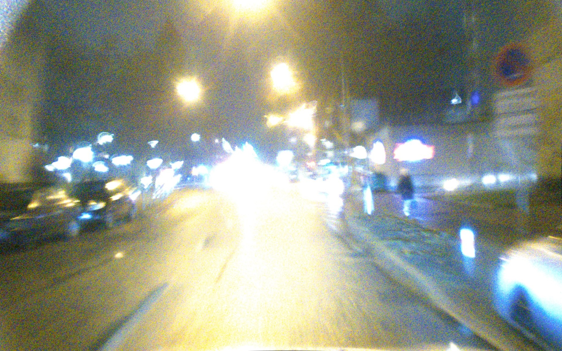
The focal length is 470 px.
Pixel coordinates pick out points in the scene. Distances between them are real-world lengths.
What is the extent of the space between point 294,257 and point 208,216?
820 centimetres

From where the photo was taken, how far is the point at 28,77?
130ft

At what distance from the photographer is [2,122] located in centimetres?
3760

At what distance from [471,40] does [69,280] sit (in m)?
6.53

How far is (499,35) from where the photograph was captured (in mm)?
5928

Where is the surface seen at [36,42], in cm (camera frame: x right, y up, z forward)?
(-737, 368, 1397)

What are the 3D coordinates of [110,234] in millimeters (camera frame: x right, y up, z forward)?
(-4687, -1574, 12646)

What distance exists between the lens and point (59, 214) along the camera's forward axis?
11680 mm

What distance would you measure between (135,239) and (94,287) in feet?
16.0

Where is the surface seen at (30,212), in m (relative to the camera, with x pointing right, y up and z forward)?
(-5.61, -0.84, 10.37)

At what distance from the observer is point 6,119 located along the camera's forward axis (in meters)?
37.7

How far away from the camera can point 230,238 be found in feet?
36.6

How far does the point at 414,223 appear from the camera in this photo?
12.7 m

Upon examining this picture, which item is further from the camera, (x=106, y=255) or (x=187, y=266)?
(x=106, y=255)

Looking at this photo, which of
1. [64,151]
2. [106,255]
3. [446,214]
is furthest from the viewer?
[64,151]

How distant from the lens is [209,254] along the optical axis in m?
8.88

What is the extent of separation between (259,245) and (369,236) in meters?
2.59

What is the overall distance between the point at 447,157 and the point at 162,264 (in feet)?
93.7

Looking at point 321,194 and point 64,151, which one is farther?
point 321,194

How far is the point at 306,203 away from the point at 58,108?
33.3 m

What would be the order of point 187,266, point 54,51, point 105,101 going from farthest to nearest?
point 105,101
point 54,51
point 187,266

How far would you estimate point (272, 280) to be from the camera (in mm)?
6945
